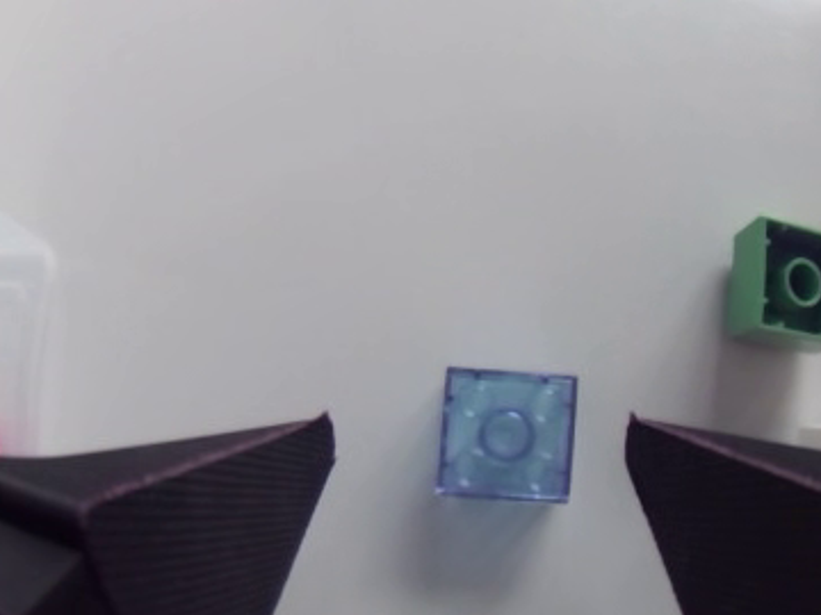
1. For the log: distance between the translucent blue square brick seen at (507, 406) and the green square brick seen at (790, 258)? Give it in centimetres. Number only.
8.6
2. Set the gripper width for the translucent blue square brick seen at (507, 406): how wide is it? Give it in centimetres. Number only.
3.0
